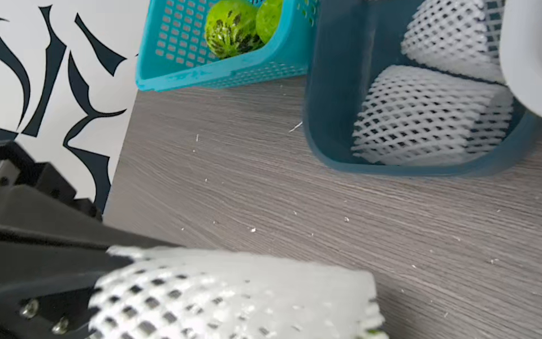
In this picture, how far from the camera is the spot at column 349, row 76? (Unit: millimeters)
Approx. 321 millimetres.

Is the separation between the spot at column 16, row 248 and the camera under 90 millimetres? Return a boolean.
False

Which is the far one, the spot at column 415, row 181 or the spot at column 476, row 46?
The spot at column 415, row 181.

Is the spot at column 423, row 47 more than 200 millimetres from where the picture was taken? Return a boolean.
True

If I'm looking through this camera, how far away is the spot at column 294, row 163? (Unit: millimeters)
Approx. 407 millimetres.

